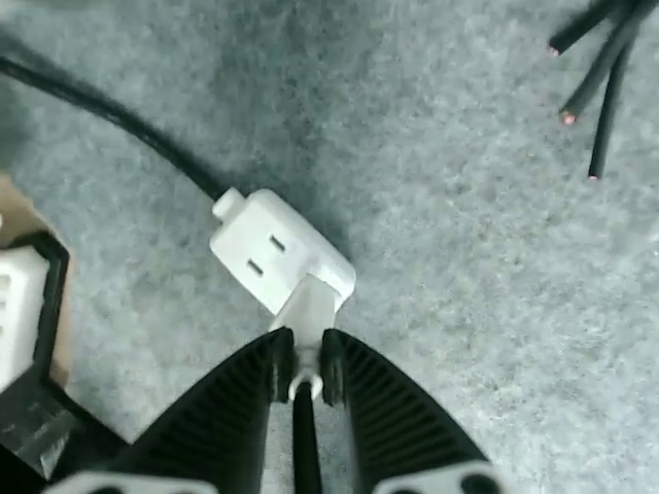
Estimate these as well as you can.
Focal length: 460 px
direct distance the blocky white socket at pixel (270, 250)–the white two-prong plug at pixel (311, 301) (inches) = 1.2
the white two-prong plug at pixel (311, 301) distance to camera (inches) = 5.6
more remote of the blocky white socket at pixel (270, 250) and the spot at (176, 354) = spot at (176, 354)
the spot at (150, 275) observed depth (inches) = 7.2
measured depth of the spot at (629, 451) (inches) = 8.2
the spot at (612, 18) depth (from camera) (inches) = 6.1
